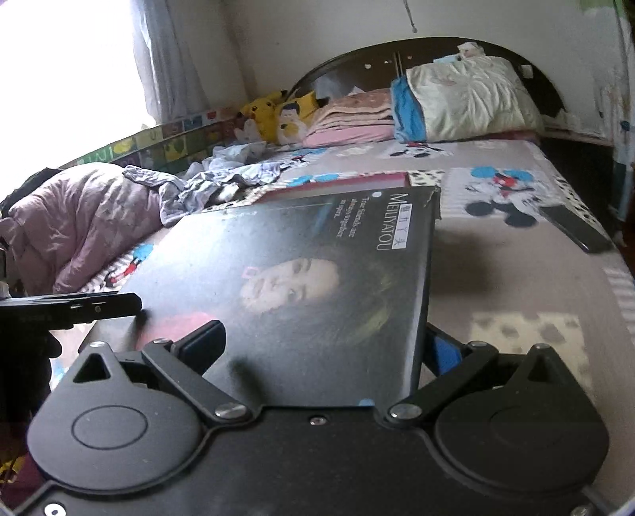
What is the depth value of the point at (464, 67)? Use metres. 1.115 metres.
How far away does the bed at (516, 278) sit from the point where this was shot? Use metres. 0.326 metres.
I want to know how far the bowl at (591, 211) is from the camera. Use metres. Can't see any bowl.
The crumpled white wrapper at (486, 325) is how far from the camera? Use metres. Not in this picture.
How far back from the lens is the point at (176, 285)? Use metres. 0.195 metres.
